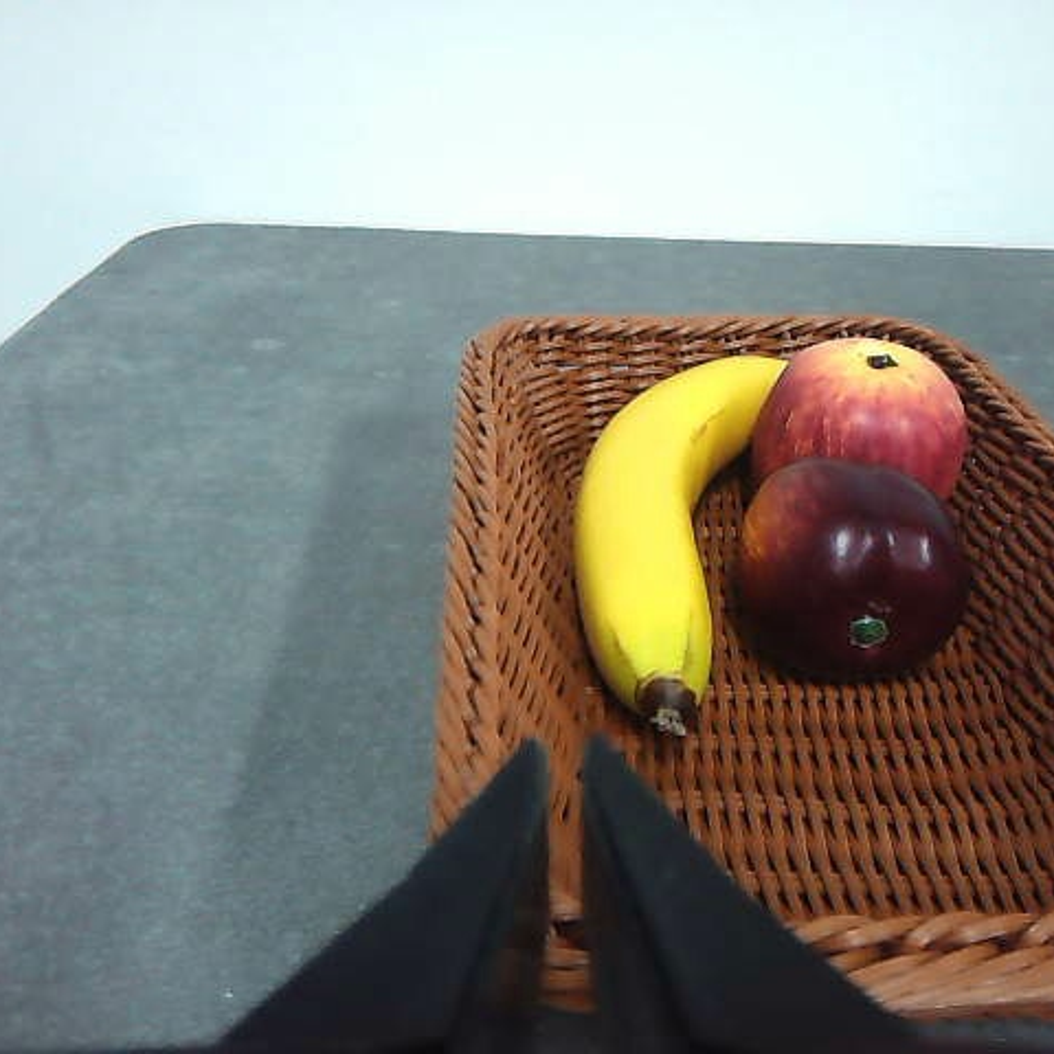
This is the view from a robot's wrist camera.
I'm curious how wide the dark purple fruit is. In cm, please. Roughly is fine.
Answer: About 6 centimetres.
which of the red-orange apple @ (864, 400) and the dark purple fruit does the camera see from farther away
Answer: That's the red-orange apple.
